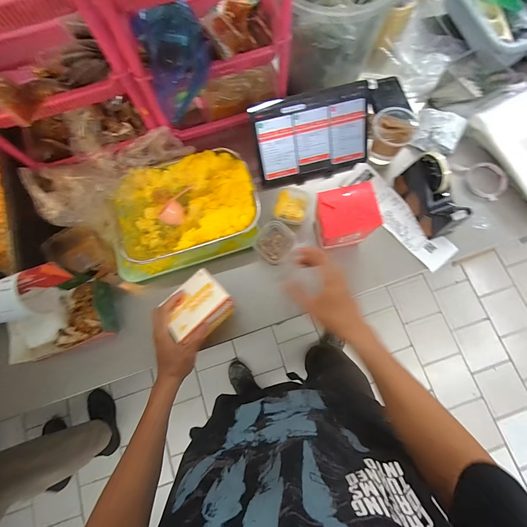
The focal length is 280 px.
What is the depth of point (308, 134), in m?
0.606
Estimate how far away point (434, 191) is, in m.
0.555
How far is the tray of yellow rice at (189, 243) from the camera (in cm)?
62.3
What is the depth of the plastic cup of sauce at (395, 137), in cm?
60.7
